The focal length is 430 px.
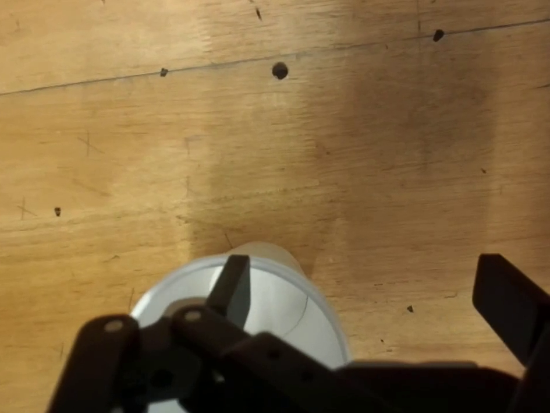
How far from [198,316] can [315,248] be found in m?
0.162

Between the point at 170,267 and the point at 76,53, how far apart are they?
0.143 metres

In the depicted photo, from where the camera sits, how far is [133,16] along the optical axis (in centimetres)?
25.2

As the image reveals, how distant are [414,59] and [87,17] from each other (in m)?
0.192

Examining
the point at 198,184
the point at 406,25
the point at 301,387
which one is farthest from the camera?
the point at 198,184

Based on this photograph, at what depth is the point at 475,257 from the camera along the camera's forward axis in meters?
0.258

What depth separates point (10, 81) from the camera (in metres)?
0.267

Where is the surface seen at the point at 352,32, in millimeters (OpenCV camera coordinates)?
(44, -98, 241)

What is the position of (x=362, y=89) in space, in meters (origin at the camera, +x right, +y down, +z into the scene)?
(0.050, -0.067, 0.246)

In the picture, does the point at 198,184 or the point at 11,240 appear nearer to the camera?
the point at 198,184

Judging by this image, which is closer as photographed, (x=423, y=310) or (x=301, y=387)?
(x=301, y=387)

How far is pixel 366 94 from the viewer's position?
246mm

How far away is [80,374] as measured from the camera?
3.57 inches

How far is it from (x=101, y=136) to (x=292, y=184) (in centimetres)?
12.2

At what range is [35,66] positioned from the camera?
0.264m

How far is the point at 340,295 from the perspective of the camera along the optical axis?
272 mm

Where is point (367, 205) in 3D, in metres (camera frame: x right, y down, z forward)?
(0.056, -0.001, 0.259)

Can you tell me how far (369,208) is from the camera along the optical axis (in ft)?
0.850

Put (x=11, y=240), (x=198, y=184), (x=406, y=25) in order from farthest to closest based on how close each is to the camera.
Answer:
(x=11, y=240) → (x=198, y=184) → (x=406, y=25)

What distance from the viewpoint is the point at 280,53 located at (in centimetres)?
24.7

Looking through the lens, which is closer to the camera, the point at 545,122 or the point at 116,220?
the point at 545,122

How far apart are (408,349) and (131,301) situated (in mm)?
185

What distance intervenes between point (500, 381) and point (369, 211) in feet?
0.567
